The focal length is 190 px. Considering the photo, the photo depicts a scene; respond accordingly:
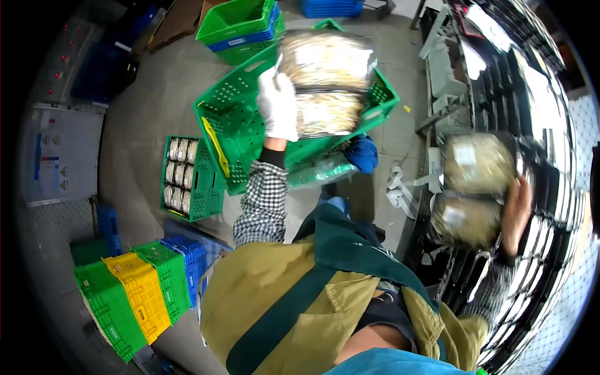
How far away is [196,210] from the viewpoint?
1216mm

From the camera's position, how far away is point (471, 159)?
26.1cm

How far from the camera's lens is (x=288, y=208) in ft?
4.92

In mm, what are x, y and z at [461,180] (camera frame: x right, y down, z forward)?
(282, -19, 279)

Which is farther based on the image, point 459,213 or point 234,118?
point 234,118

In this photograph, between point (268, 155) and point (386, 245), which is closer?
point (268, 155)

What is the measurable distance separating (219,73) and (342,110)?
1873 mm

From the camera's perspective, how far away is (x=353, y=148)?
2.742 ft

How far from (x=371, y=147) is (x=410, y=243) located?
72.5 centimetres

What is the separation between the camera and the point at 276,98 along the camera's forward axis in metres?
0.30

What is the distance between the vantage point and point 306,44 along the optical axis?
275 mm

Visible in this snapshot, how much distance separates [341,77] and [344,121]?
0.11 meters

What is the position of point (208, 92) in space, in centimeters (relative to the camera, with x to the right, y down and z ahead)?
(-36.9, -35.5, 56.3)

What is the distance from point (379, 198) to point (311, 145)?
971 millimetres

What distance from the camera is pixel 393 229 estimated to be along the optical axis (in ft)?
4.50

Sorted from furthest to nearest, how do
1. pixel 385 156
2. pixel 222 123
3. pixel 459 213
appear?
1. pixel 385 156
2. pixel 222 123
3. pixel 459 213

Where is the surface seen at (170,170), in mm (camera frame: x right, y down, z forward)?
(-1071, -148, 1196)

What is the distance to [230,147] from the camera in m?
0.74

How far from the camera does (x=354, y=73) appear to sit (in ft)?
1.03

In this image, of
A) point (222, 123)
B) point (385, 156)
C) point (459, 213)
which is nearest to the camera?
point (459, 213)

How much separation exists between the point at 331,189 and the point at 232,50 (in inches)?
56.07

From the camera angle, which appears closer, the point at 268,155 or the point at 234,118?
the point at 268,155

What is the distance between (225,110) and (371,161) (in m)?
0.69
